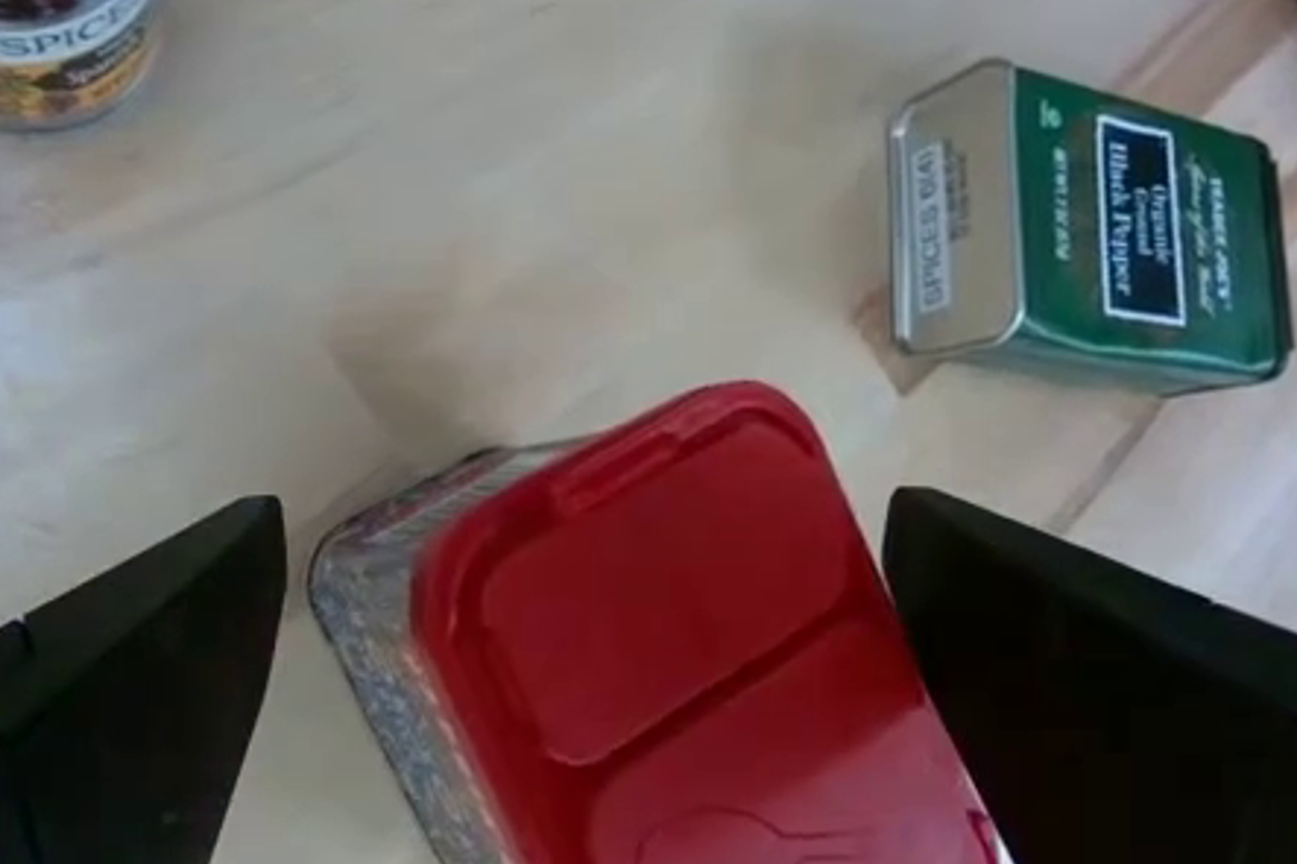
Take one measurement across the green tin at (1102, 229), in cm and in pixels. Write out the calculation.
Real span ≈ 8.8 cm
Opposite edges: (889, 198), (1283, 257)
Span in pixels = √((1283 - 889)² + (257 - 198)²) = 398 px
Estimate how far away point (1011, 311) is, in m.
0.183
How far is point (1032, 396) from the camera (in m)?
0.219
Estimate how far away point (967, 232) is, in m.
0.194
